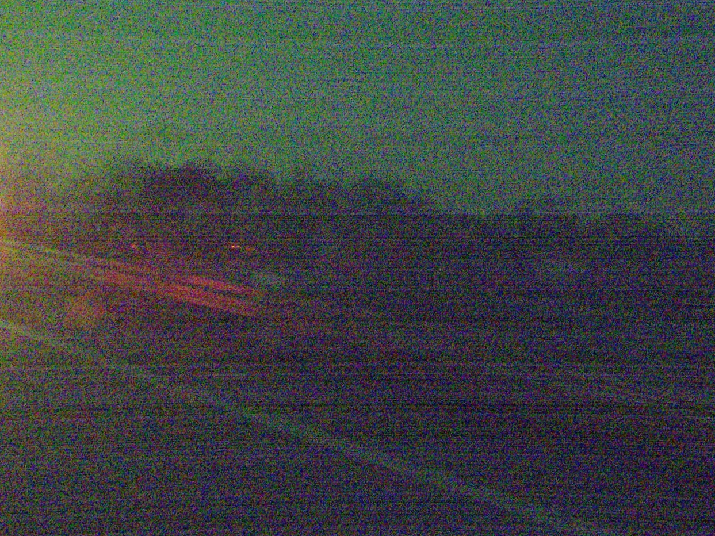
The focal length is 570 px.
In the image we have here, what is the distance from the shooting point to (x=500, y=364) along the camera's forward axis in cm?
769

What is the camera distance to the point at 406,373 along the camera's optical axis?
27.4 ft

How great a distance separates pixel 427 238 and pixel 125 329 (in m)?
6.83

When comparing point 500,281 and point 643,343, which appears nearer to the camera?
point 500,281

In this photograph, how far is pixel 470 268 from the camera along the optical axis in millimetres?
13162

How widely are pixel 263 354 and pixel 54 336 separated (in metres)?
3.10

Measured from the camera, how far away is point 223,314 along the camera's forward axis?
11.9 metres

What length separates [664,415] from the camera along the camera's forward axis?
6.69 metres

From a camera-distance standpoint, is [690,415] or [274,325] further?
[274,325]

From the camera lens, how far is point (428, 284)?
13493 millimetres

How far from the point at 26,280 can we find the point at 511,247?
44.3 ft

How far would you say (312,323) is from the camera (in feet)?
33.0

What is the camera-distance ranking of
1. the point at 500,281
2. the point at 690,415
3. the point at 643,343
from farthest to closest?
the point at 643,343, the point at 500,281, the point at 690,415

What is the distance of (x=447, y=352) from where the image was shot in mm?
8324

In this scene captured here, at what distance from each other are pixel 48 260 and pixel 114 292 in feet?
13.8

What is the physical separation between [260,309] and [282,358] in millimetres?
1467

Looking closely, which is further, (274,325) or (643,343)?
(643,343)

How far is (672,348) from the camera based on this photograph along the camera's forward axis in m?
45.2

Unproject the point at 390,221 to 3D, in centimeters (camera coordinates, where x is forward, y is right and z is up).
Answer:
(1458, 86, 116)

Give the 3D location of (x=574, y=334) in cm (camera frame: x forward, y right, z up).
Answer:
(4716, 1869, -548)

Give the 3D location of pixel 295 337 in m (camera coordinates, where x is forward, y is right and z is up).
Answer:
(10.50, -1.10, -1.21)

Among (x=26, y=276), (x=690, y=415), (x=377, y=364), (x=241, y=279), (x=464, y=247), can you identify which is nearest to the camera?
(x=690, y=415)

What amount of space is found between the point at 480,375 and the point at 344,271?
7.34m
